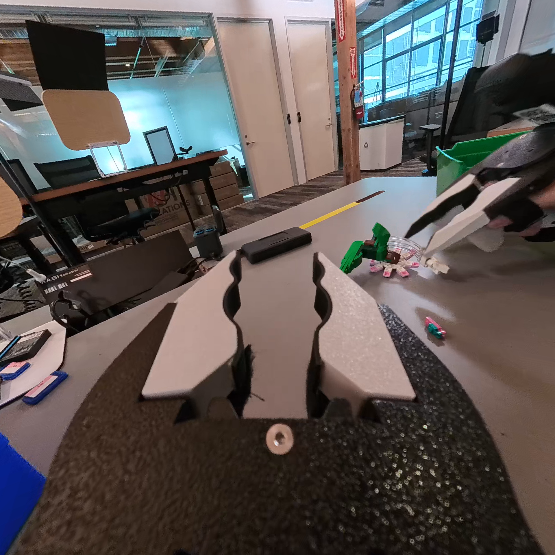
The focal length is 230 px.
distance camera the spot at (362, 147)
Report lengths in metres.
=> 4.238 m
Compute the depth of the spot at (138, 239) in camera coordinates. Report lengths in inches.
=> 82.0 in
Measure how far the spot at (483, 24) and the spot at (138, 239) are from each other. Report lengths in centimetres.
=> 606.9 cm
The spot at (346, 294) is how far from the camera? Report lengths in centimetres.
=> 9.8 cm
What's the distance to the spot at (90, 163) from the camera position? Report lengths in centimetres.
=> 209.4 cm
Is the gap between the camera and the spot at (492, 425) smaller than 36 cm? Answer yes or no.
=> yes
